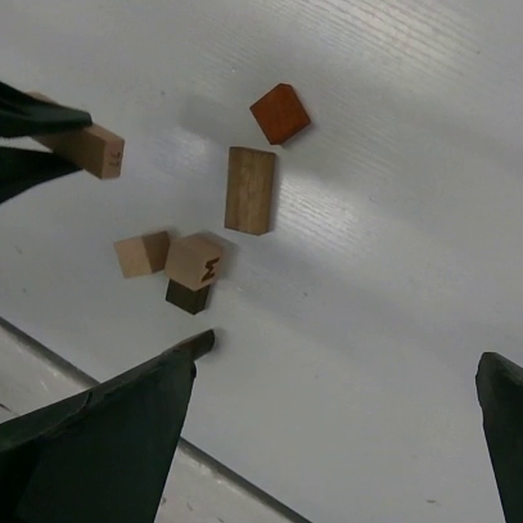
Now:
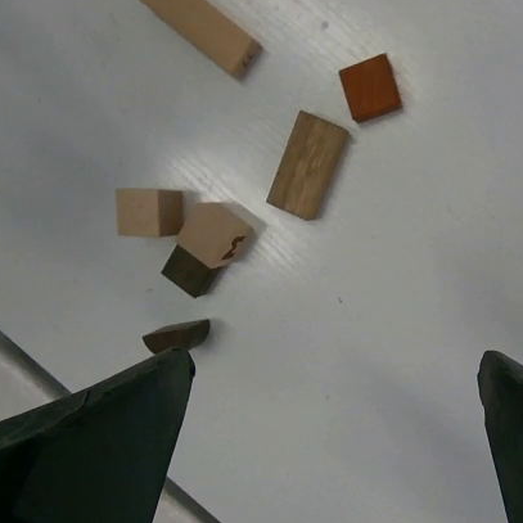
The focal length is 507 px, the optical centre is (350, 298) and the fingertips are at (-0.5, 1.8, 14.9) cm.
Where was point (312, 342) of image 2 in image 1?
[293, 333]
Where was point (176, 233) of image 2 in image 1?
[163, 268]
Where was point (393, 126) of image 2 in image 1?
[308, 140]
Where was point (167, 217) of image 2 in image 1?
[154, 257]
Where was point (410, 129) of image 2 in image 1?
[322, 138]
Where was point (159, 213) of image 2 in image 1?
[148, 255]
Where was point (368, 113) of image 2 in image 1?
[281, 136]
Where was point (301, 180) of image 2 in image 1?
[245, 204]
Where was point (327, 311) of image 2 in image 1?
[297, 305]
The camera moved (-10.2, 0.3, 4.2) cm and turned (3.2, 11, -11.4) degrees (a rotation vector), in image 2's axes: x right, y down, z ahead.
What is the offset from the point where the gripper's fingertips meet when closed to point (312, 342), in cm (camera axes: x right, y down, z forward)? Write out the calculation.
In image 1: (293, 333)
Lens distortion: small
With the camera's turn undone = (293, 333) rotated by (-3.2, -11, 11.4) degrees = (182, 341)
Shift in x = 182 − 312 = -130 px
Pixels from centre = 182 − 350 = -168 px
Depth = (focal length × move right − pixels from centre × move ahead) ÷ shift = (507 × (-10.2) − (-168) × 4.2) ÷ (-130) = (-5171.4 − (-705.6)) ÷ (-130) = -4465.8 ÷ (-130) = 34.4 cm
Right of the camera = (x − centre x) × depth ÷ focal length = (312 − 350) × 34.4 ÷ 507 = -2.6 cm
Down from the camera = (y − centre y) × depth ÷ focal length = (342 − 298) × 34.4 ÷ 507 = 3.0 cm
From the fingertips = (right, down, depth) − fingertips = (-2.6, 3.0, 34.4) − (-0.5, 1.8, 14.9) = (-2.1, 1.2, 19.5) cm
Between the fingers? no
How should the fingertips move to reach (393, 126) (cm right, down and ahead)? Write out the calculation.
In image 1: (308, 140)
Lens distortion: small
With the camera's turn undone = (308, 140) rotated by (-3.2, -11, 11.4) degrees = (240, 151)
Shift in x = 240 − 393 = -153 px
Pixels from centre = 240 − 350 = -110 px
Depth = (focal length × move right − pixels from centre × move ahead) ÷ shift = (507 × (-10.2) − (-110) × 4.2) ÷ (-153) = (-5171.4 − (-462)) ÷ (-153) = -4709.4 ÷ (-153) = 30.8 cm
Right of the camera = (x − centre x) × depth ÷ focal length = (393 − 350) × 30.8 ÷ 507 = 2.6 cm
Down from the camera = (y − centre y) × depth ÷ focal length = (126 − 298) × 30.8 ÷ 507 = -10.4 cm
From the fingertips = (right, down, depth) − fingertips = (2.6, -10.4, 30.8) − (-0.5, 1.8, 14.9) = (3.1, -12.2, 15.9) cm
Between the fingers? no
